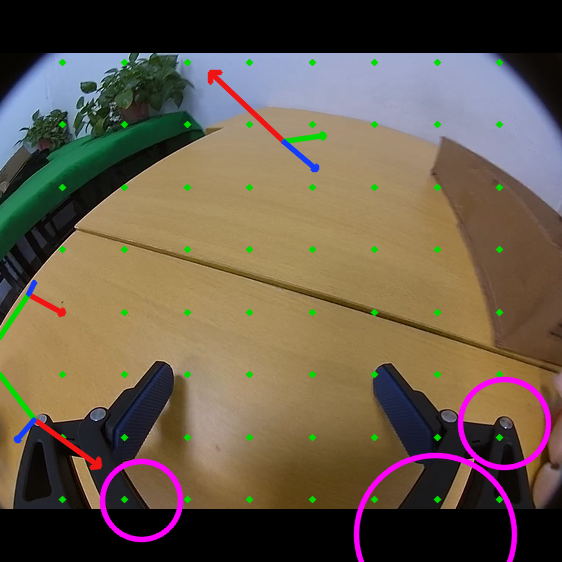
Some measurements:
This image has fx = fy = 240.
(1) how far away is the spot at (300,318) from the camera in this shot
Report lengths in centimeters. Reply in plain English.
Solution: From where the picture was taken, the spot at (300,318) is about 13 cm away.
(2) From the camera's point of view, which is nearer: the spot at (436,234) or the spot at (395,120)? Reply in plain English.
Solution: In this photo, of the spot at (436,234) and the spot at (395,120), the one closer to the camera is the spot at (436,234).
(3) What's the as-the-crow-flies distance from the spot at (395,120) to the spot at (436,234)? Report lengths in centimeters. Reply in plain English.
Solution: The segment joining the spot at (395,120) and the spot at (436,234) has a length of 67 cm.
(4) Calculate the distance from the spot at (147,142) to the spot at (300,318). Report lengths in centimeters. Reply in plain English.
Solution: As the crow flies, the spot at (147,142) to the spot at (300,318) is 92 cm.
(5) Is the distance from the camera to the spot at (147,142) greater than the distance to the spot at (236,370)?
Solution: yes
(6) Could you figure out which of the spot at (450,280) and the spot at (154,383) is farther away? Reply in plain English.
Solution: Of the spot at (450,280) and the spot at (154,383), the more remote from the camera is the spot at (450,280).
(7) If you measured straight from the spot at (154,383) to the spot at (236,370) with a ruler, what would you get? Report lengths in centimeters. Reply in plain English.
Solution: The 3D distance between the spot at (154,383) and the spot at (236,370) comes to 4 cm.
